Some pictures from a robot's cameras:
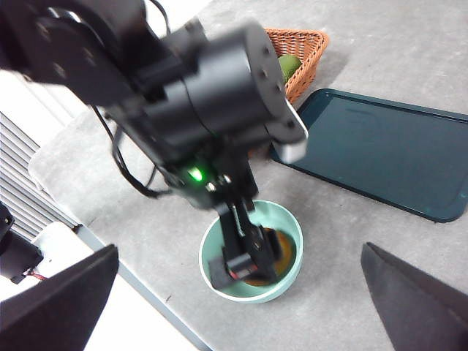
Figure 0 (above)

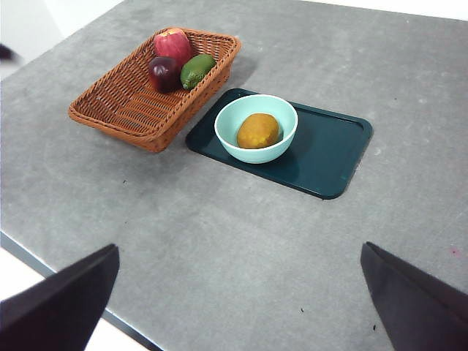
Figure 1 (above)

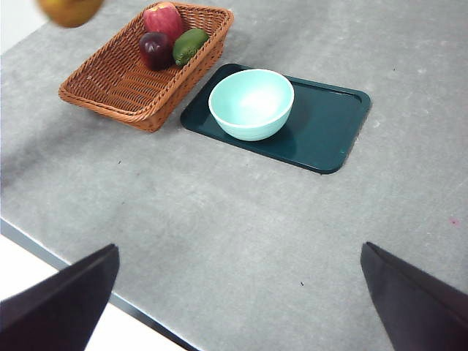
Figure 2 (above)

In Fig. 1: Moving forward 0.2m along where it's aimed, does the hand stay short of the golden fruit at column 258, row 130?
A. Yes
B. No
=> A
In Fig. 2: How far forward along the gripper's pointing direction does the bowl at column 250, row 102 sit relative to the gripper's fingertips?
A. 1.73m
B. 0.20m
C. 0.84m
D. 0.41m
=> D
